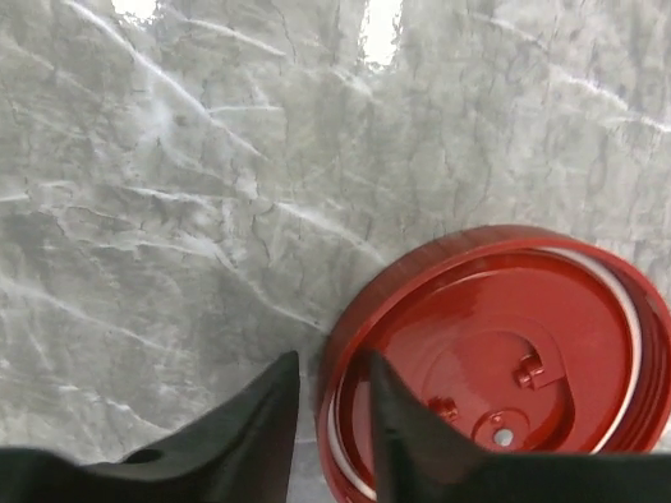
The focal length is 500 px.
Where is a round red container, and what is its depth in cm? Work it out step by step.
Location: (525, 332)
Endpoints: (317, 412), (667, 307)
Size in pixels = √((667 - 317)² + (412 - 307)²) = 365 px
True size ≈ 11.1 cm
Depth = focal length × true size / size in pixels = 500 × 11.1 / 365 = 15.2 cm
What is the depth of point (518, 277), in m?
0.147
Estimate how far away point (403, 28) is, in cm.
12.5
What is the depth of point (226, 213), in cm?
13.6
